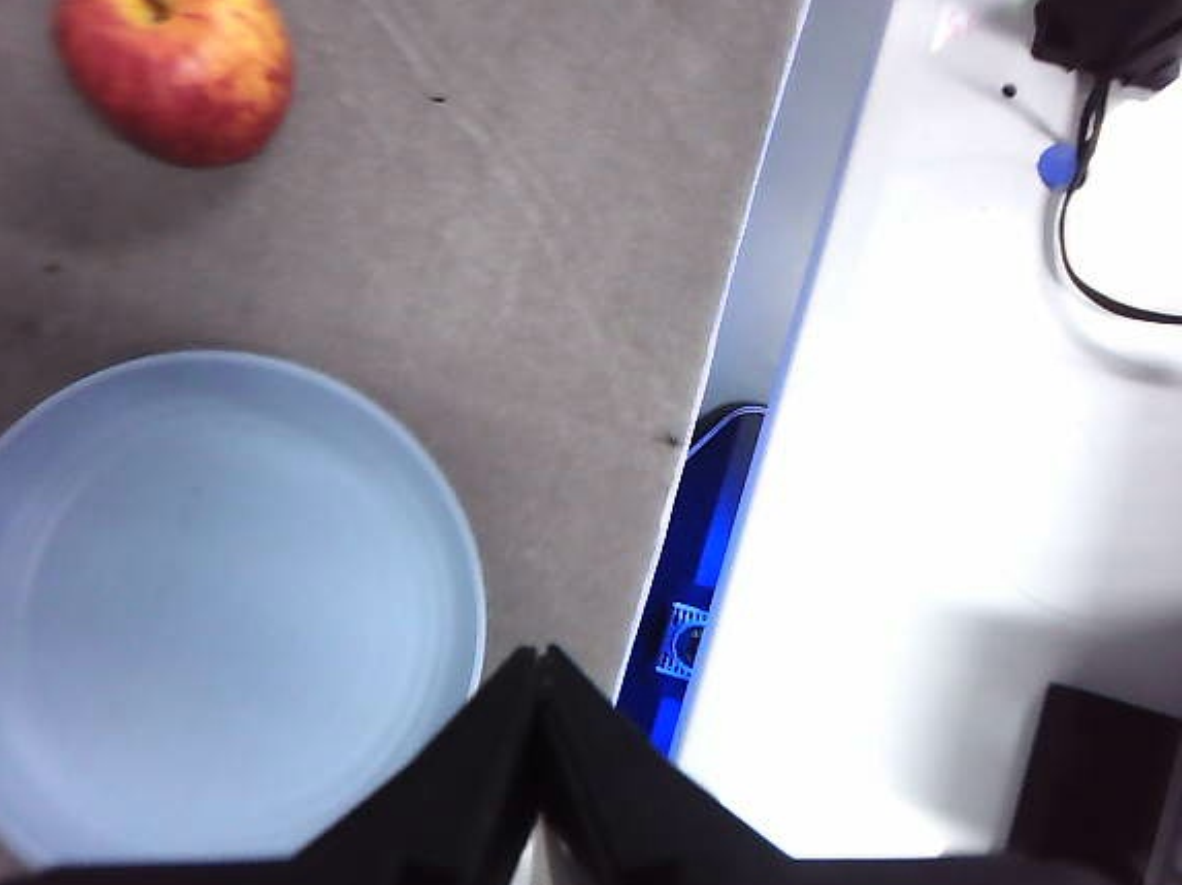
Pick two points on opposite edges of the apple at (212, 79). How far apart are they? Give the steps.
True size ≈ 7.5 cm
Endpoints: (71, 79), (291, 79)
Apparent size = 291 - 71 = 220 px
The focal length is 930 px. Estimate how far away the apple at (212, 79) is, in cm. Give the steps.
Distance from the camera = focal length · true size / apparent size = 930 · 7.5 / 220 = 31.7 cm
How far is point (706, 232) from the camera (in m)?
0.368
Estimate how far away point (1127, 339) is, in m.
0.362
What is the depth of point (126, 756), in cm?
35.0
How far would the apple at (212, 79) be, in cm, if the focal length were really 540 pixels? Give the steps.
Distance from the camera = focal length · true size / apparent size = 540 · 7.5 / 220 = 18.4 cm
